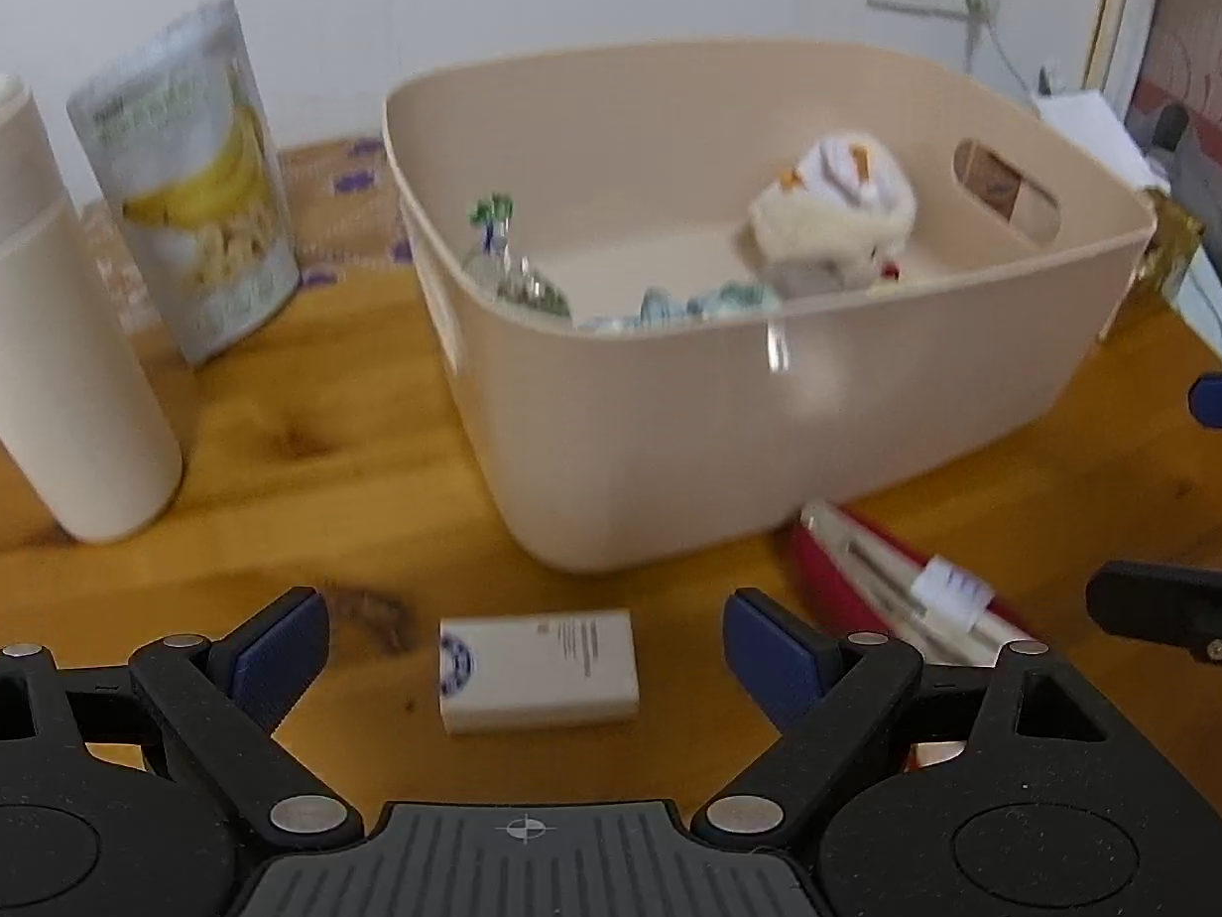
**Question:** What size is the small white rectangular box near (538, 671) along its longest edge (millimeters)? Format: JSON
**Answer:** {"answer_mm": 60}

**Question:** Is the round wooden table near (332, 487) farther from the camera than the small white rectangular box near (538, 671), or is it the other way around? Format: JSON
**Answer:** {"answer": "round wooden table"}

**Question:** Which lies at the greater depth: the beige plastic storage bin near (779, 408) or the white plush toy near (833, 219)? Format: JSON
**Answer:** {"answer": "white plush toy"}

